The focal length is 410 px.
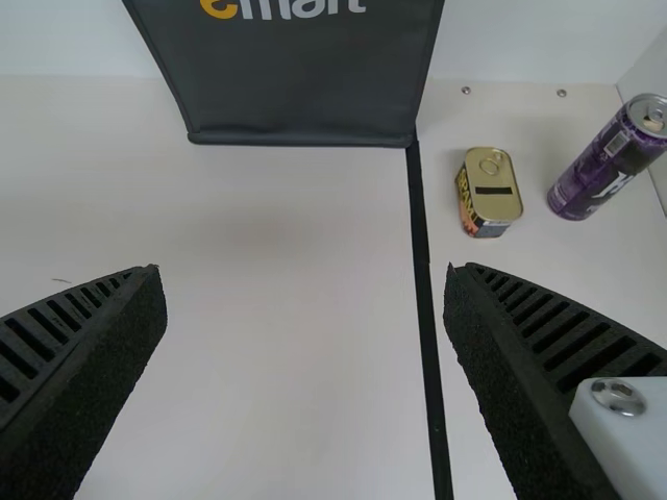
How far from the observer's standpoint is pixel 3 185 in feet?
1.67

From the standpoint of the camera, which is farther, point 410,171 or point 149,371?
point 410,171

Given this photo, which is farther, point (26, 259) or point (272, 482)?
point (26, 259)

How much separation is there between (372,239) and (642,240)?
0.33 meters

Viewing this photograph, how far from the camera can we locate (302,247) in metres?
0.48

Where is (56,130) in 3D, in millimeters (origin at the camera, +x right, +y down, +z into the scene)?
(-374, -160, 546)

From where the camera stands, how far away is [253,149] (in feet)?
1.76

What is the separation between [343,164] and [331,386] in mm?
276

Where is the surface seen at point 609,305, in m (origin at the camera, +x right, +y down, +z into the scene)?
(0.309, 0.063, 0.455)

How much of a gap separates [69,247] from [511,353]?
1.722 ft

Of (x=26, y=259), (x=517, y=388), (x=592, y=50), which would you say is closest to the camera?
(x=517, y=388)

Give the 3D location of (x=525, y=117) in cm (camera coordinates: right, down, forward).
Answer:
(26.9, -18.6, 57.1)

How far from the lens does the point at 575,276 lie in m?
0.47

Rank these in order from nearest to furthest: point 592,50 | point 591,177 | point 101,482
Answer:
point 101,482, point 591,177, point 592,50

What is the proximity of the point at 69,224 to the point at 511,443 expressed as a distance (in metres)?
0.55

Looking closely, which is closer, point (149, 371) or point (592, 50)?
point (149, 371)

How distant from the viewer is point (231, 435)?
392 mm

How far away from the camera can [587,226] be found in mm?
498

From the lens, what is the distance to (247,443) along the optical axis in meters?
0.39

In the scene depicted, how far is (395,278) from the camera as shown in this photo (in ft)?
1.52

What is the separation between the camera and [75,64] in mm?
573

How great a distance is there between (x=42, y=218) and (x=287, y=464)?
406 mm

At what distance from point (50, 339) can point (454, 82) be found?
624 millimetres
